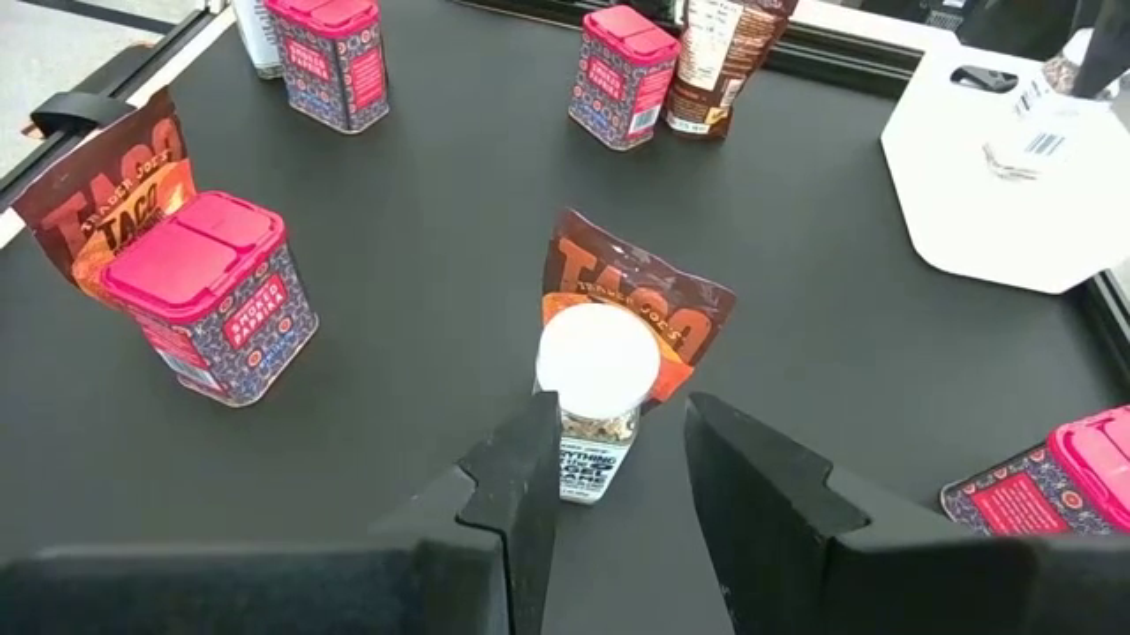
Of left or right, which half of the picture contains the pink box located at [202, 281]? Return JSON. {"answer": "left"}
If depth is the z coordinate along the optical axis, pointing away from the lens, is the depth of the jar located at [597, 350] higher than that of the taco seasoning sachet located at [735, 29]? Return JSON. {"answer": "no"}
